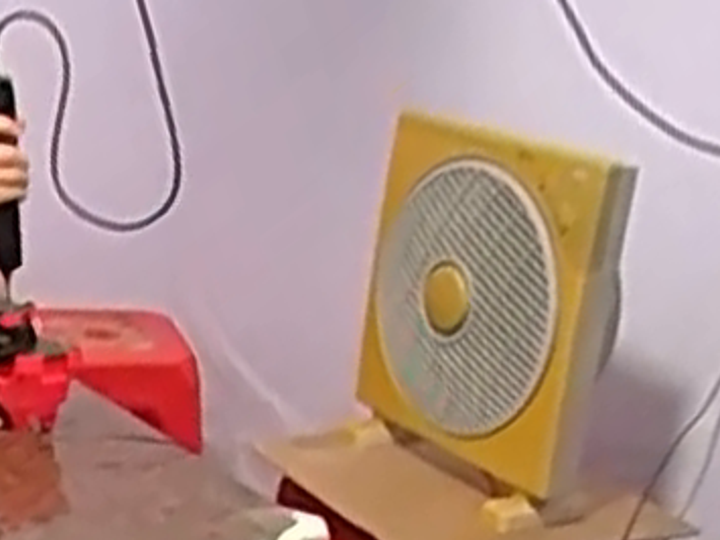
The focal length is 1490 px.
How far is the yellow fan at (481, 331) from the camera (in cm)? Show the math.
Opposite edges: (565, 147), (498, 488)
True size ≈ 42.1 cm
Size in pixels = sqrt((565 - 498)^2 + (488 - 147)^2) = 348 px
Depth = focal length * true size / size in pixels = 1490 * 42.1 / 348 = 180.3 cm
